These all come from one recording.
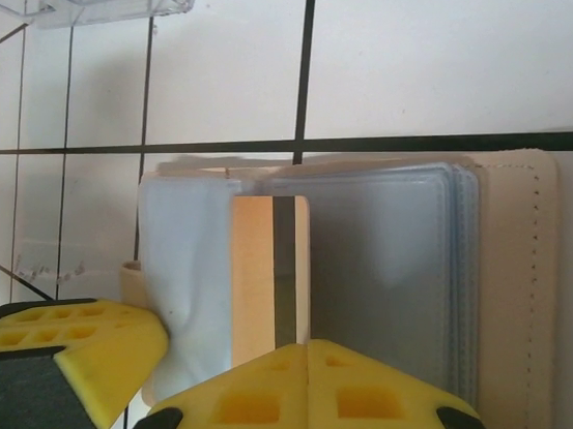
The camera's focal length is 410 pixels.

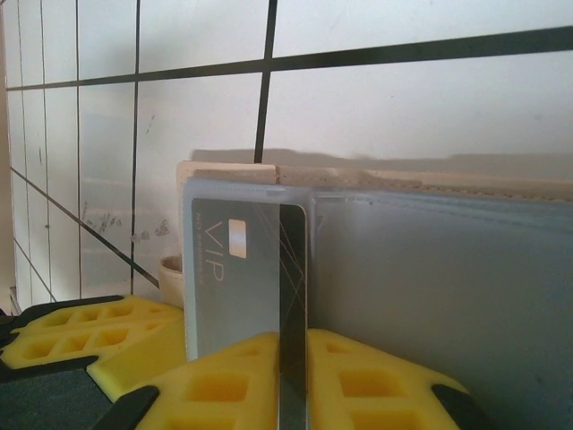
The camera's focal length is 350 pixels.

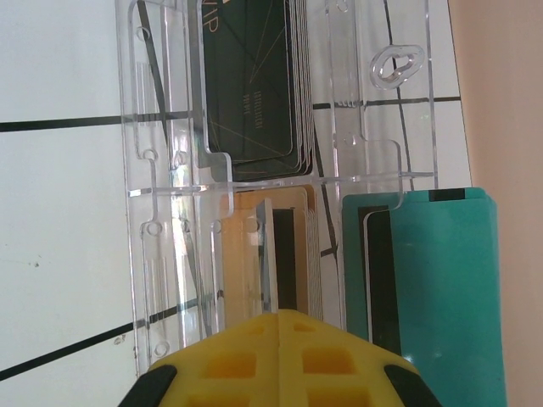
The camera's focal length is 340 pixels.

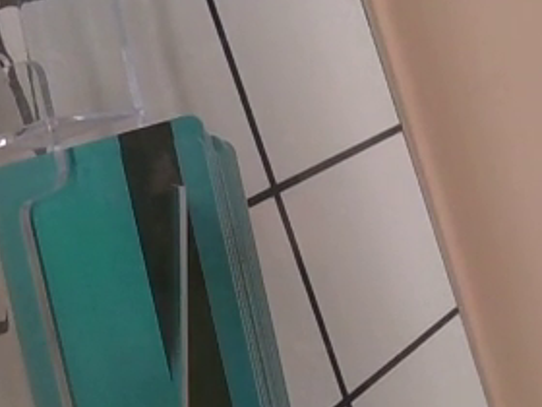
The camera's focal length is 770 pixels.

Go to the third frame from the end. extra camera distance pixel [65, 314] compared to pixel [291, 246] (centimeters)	5
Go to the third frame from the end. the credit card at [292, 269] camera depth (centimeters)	9
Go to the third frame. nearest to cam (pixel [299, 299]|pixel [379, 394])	pixel [379, 394]
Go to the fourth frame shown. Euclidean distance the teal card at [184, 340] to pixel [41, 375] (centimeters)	4
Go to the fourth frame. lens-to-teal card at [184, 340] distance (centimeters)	15
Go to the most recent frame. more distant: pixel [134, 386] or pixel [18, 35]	pixel [18, 35]
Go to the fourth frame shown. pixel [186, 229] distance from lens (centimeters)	15
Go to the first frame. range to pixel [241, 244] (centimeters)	12
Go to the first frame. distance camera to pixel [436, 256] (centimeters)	9
